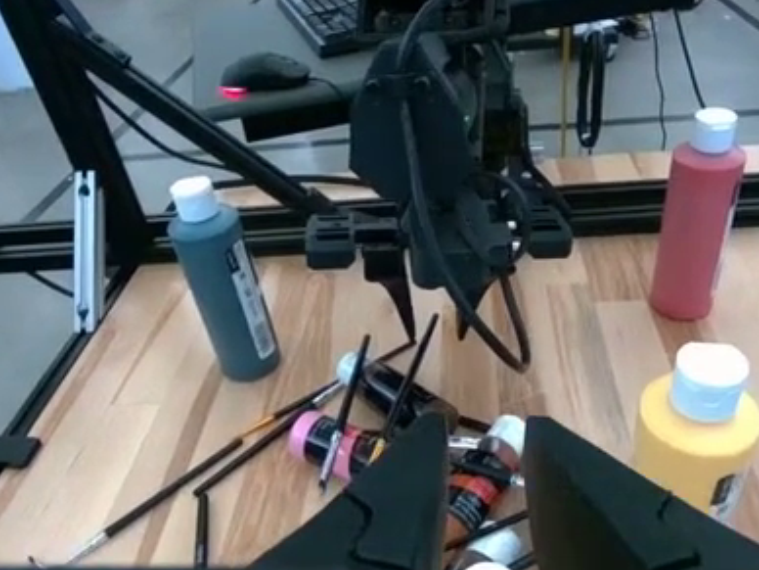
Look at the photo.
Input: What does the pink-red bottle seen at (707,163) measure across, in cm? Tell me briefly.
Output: Side to side, the width of the pink-red bottle seen at (707,163) is about 4.8 centimeters.
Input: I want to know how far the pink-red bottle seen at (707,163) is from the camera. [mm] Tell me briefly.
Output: The estimated depth of the pink-red bottle seen at (707,163) from the camera is 442 millimeters.
